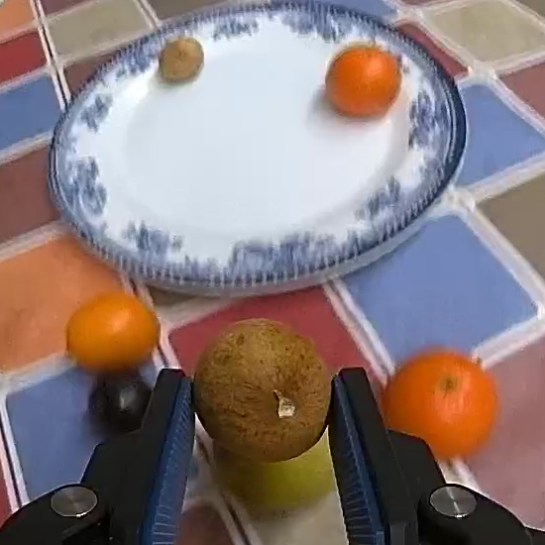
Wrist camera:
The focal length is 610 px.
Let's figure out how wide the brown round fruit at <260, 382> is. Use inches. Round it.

1 in

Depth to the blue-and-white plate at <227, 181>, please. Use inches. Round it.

12 in

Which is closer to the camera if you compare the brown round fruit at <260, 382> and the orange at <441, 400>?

The brown round fruit

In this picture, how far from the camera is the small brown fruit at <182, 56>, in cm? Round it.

35 cm

